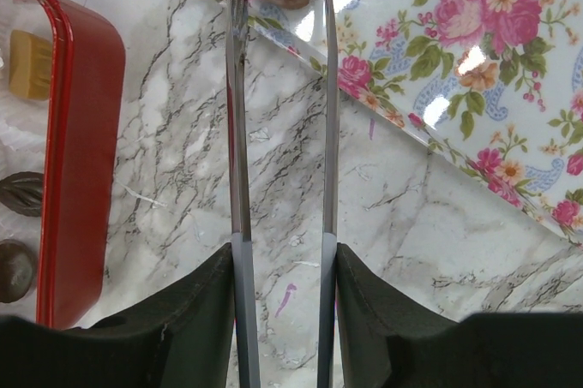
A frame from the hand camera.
From the camera's view, which side of the caramel square, right or left, is farther from the gripper? -> left
Suppose a sheet of paper hides the photo's left half. Would most of the red box at (79, 165) be hidden? -> yes
Which direction, left or right, would the caramel square travel in this view if relocated farther from the gripper on the same side? -> left
